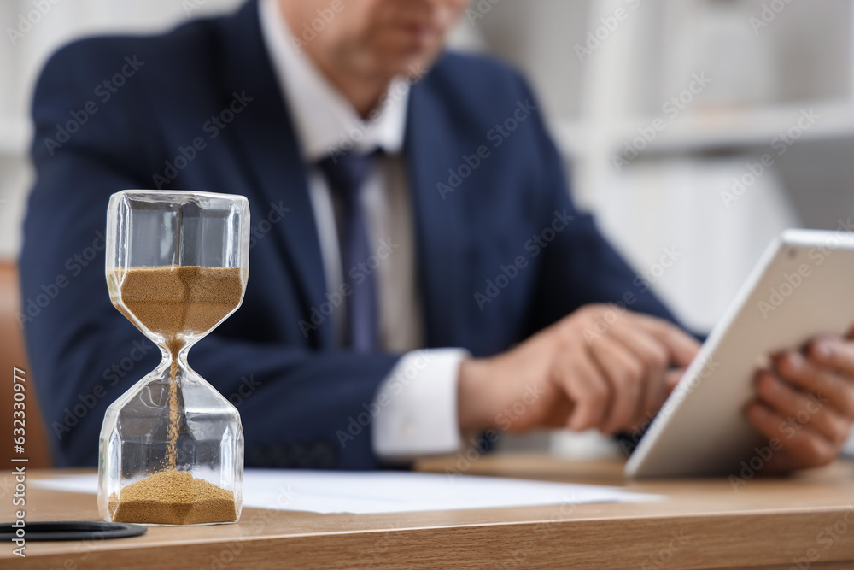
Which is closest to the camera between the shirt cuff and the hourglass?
The hourglass
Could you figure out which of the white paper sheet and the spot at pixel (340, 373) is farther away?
The spot at pixel (340, 373)
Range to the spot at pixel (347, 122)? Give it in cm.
123.7 cm
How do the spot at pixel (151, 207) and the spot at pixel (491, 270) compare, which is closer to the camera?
The spot at pixel (151, 207)
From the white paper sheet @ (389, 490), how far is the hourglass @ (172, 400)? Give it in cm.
15.4 cm
